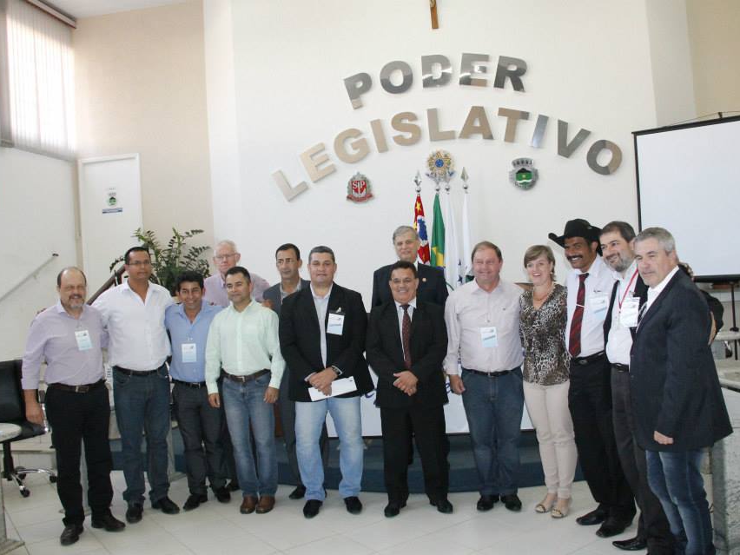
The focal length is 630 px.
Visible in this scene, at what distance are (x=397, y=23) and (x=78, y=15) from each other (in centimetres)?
444

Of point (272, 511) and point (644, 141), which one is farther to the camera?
point (644, 141)

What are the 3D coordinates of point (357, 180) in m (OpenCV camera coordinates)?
(-0.12, -0.89, 5.79)

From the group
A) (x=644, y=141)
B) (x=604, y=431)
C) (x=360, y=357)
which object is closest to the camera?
(x=604, y=431)

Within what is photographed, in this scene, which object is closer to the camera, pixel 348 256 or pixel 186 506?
pixel 186 506

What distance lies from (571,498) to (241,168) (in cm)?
414

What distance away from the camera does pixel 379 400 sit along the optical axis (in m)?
3.56

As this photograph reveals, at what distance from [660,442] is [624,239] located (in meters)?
0.92

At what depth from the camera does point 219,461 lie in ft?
13.2

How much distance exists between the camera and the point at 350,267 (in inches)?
230

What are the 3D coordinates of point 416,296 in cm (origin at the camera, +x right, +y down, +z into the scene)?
(28, 11, 376)

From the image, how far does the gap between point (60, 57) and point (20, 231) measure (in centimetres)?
237

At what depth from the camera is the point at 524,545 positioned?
311 centimetres

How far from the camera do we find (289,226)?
5941mm

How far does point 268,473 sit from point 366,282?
2.36m

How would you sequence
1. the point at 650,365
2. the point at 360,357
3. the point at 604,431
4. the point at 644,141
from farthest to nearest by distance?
the point at 644,141, the point at 360,357, the point at 604,431, the point at 650,365

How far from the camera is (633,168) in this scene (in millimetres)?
5478

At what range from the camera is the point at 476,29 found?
5.68 m

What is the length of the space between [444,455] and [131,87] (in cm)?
624

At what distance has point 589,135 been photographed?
18.1ft

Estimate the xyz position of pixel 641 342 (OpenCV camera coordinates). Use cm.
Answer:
(105, 25, 245)

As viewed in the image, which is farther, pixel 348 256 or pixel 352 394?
pixel 348 256

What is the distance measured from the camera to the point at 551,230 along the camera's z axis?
563cm
